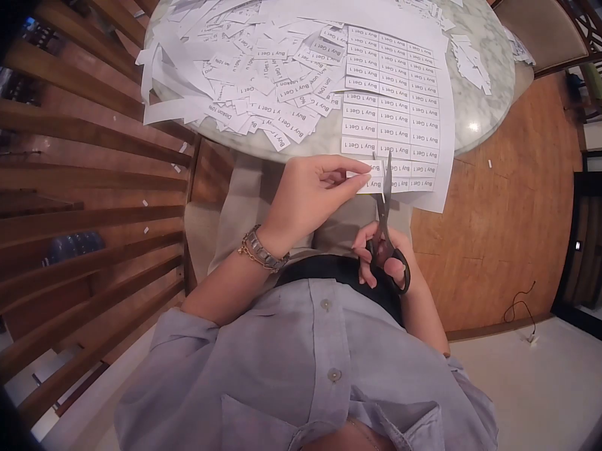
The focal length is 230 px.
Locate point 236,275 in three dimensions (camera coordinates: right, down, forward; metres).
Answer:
(-0.065, 0.050, 0.224)

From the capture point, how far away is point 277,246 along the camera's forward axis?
20.4cm

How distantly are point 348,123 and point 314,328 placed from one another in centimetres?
21.7

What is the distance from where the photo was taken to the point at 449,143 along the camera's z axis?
22.3 cm

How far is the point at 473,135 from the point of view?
0.740 ft

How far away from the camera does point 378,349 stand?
192 millimetres

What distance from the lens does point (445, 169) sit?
9.26 inches

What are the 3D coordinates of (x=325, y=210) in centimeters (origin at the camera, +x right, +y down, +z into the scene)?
(2.1, -1.3, 20.2)

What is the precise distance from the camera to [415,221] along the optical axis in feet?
3.017

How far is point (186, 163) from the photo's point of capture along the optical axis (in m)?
0.898

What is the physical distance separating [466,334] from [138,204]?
209.3cm

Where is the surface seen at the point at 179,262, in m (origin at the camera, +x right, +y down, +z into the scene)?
(-0.548, 0.166, 0.931)

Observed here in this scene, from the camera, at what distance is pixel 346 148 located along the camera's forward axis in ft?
0.766

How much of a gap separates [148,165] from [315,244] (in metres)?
1.196

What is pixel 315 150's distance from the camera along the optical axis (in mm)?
237
